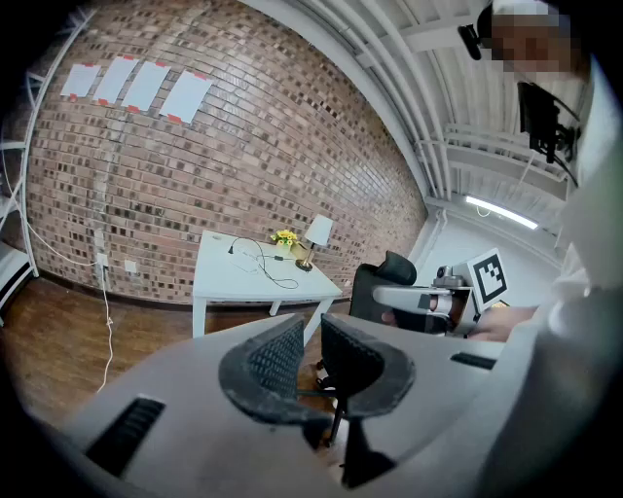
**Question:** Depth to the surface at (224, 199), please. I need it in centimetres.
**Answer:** about 84.6 cm

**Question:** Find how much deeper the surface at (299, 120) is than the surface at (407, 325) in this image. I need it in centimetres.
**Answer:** about 67.5 cm

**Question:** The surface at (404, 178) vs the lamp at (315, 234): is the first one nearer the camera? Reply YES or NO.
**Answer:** NO

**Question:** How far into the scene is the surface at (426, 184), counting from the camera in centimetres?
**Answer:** about 251.1 cm

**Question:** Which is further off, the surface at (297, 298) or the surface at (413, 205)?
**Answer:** the surface at (413, 205)

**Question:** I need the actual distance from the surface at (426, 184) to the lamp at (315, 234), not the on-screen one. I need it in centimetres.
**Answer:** about 310.9 cm

